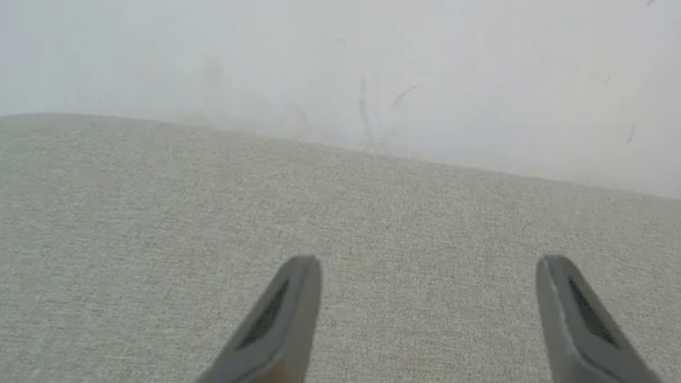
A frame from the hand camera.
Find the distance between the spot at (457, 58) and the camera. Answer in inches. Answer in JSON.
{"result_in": 19.5}
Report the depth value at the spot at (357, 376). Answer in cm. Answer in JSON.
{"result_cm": 23.8}
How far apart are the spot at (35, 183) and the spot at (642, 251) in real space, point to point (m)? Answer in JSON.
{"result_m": 0.367}
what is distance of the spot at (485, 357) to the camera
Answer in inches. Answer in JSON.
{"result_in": 9.7}
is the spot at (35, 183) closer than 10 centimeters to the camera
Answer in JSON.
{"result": false}
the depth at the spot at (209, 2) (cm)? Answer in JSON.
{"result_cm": 51.3}
